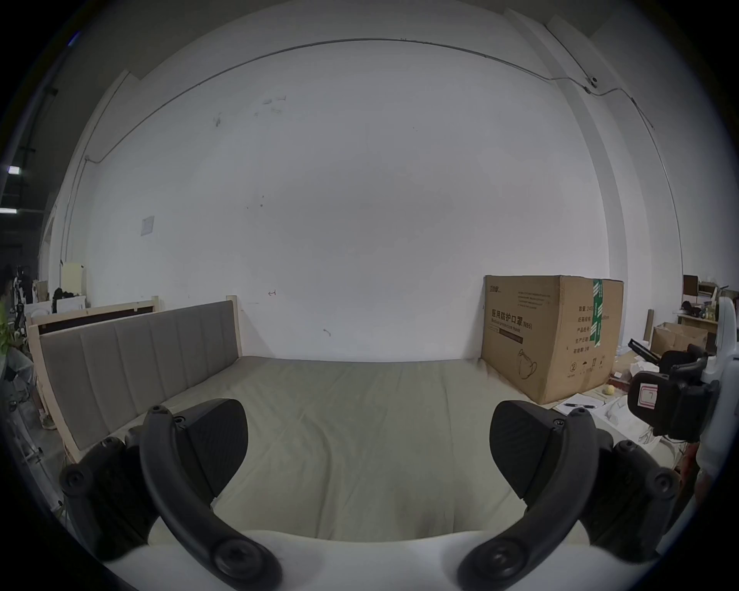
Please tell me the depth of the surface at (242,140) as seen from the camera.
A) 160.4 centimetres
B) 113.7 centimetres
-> B) 113.7 centimetres
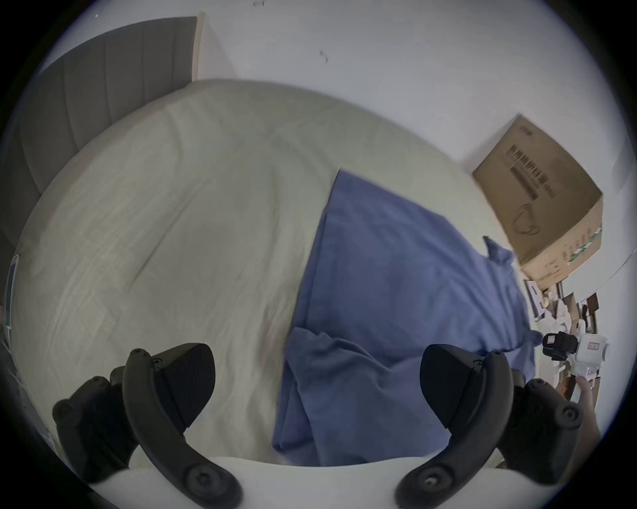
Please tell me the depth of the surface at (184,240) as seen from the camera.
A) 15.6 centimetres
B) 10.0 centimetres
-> A) 15.6 centimetres
